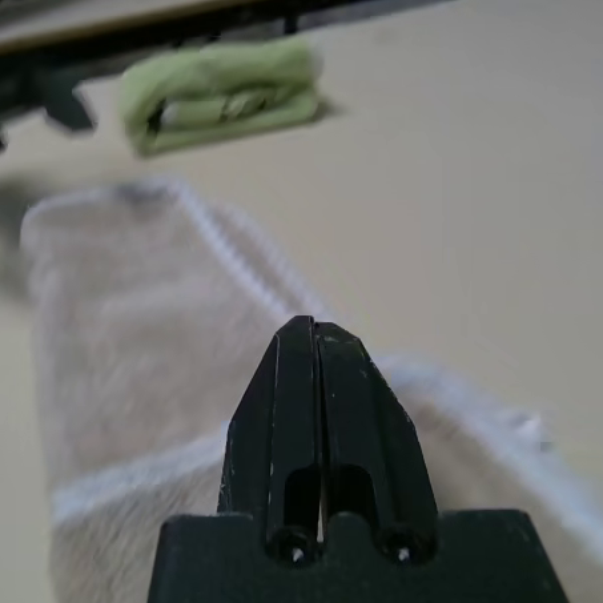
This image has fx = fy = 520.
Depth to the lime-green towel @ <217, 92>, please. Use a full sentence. Looking through the camera, the lime-green towel @ <217, 92> is about 42.5 cm away.
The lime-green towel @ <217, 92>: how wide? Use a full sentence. The width across the lime-green towel @ <217, 92> works out to 7.4 cm.
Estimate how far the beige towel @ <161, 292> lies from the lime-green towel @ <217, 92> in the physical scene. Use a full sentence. The 3D distance between the lime-green towel @ <217, 92> and the beige towel @ <161, 292> comes to 22.5 cm.
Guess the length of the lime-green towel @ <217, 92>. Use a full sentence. The longest measurement of the lime-green towel @ <217, 92> is around 16.6 cm.
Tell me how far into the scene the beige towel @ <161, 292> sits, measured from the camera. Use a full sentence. Seen from the camera, the beige towel @ <161, 292> lies at a depth of 27.0 cm.
